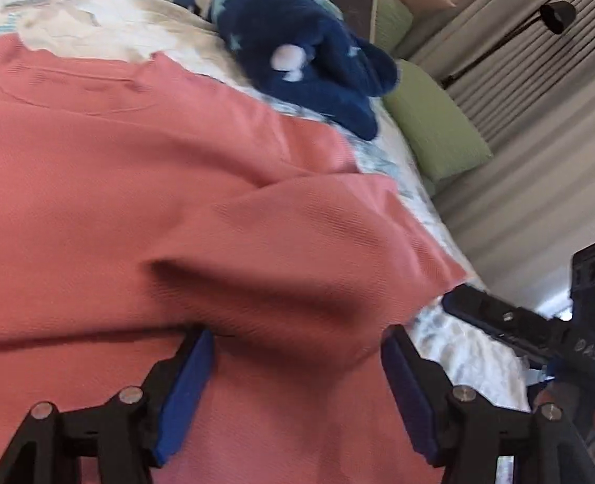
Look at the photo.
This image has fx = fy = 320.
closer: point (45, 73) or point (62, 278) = Point (62, 278)
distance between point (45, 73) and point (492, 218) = 139cm
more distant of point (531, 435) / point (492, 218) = Point (492, 218)
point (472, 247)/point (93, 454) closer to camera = Point (93, 454)
